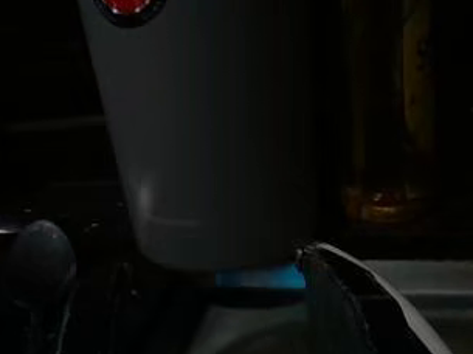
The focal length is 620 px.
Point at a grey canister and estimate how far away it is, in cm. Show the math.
Location: (197, 50)
Opposite edges: (89, 48), (312, 26)
Span in pixels = √((312 − 89)² + (48 − 26)²) = 224 px
True span ≈ 11.3 cm
Distance from the camera = focal length × true span / span in pixels = 620 × 11.3 / 224 = 31.3 cm
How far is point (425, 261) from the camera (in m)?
0.315
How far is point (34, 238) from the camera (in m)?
0.368
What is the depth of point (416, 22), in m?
0.321
